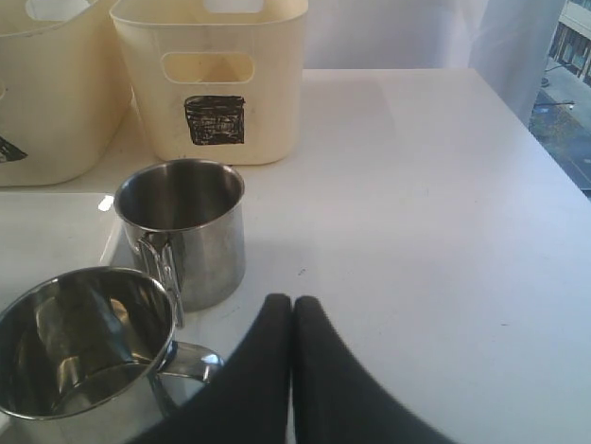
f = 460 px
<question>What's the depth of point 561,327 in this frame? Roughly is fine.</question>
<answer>Somewhere near 34 cm.</answer>
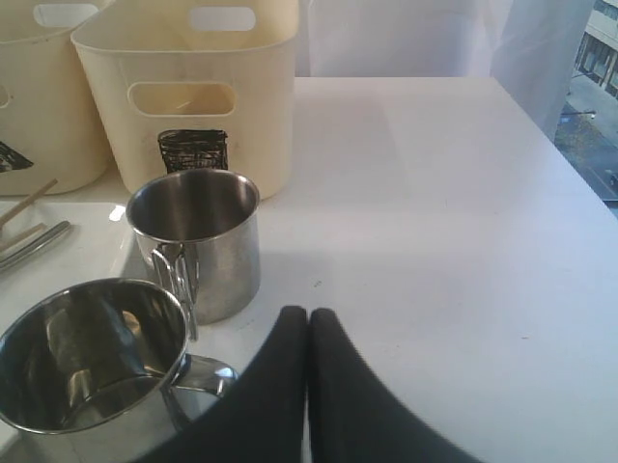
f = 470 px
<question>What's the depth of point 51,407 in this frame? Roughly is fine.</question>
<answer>Somewhere near 27 cm.</answer>
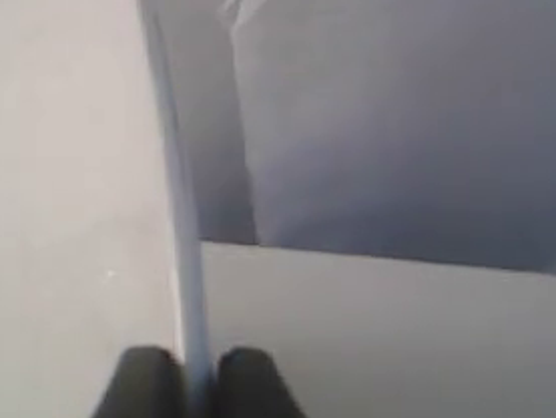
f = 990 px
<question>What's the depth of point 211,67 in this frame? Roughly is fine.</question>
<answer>Somewhere near 45 cm.</answer>
